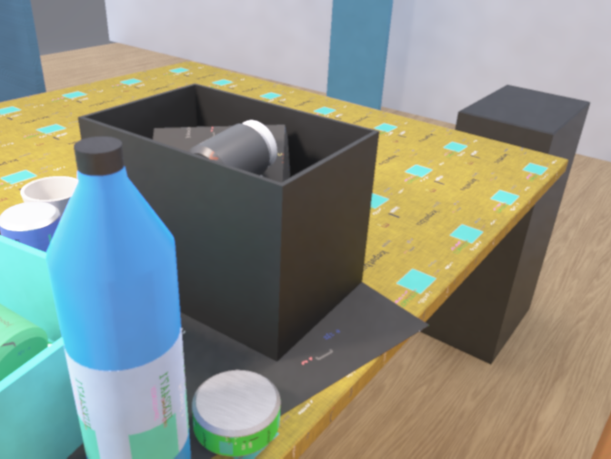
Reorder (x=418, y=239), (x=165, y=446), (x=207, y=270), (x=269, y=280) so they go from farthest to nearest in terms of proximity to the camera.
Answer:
(x=418, y=239) > (x=207, y=270) > (x=269, y=280) > (x=165, y=446)

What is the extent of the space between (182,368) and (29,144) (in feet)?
2.920

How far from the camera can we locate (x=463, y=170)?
1166 millimetres

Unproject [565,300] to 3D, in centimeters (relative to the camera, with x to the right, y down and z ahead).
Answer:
(101.8, 27.6, 226.4)

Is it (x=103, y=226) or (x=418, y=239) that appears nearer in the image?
(x=103, y=226)

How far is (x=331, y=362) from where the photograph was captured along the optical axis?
2.165ft

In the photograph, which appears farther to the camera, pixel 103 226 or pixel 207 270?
pixel 207 270

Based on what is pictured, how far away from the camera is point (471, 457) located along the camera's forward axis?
159.2cm

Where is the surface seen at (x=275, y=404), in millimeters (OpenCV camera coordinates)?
(-28, 168, 556)

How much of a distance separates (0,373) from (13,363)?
13 millimetres

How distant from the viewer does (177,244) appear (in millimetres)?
675

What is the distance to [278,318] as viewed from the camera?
0.626 metres

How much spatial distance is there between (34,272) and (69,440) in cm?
18.9

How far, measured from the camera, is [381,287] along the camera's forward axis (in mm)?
797

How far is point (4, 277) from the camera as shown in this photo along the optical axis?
2.151ft

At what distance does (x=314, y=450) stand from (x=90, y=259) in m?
1.355

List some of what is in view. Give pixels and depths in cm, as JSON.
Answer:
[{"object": "bottle", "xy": [119, 312], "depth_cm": 39.4}, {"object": "can", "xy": [235, 413], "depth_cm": 54.4}]

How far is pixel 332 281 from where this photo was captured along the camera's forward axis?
2.352 feet
